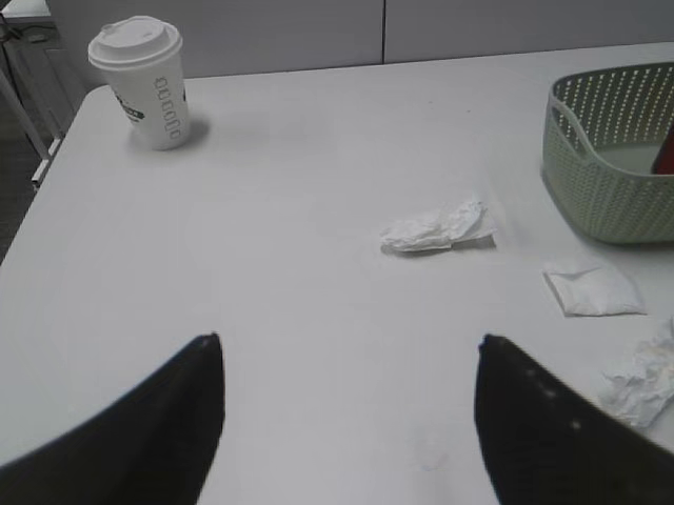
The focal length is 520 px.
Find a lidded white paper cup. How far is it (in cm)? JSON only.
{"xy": [142, 83], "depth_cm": 51.0}
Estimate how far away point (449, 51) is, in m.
0.70
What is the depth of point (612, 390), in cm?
36.3
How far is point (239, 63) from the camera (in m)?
0.68
